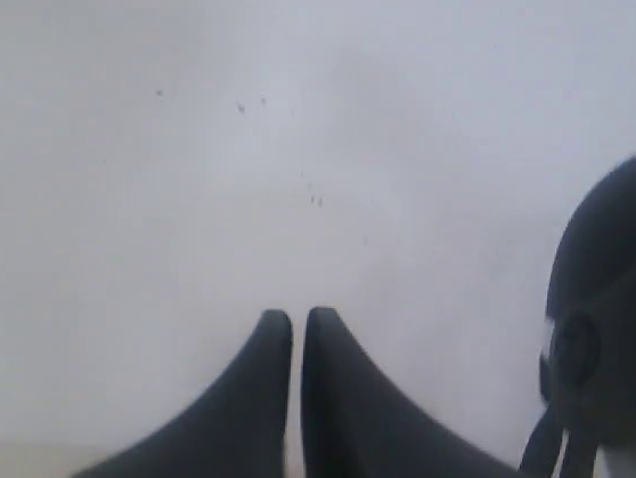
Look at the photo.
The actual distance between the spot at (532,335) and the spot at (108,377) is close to 0.49 meters.
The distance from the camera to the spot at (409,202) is 0.66 meters.
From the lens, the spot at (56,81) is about 0.60 meters away.
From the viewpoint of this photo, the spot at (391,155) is 0.65 meters away.
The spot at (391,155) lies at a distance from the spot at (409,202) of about 0.06 meters.
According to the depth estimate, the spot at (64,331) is 0.63 meters from the camera.
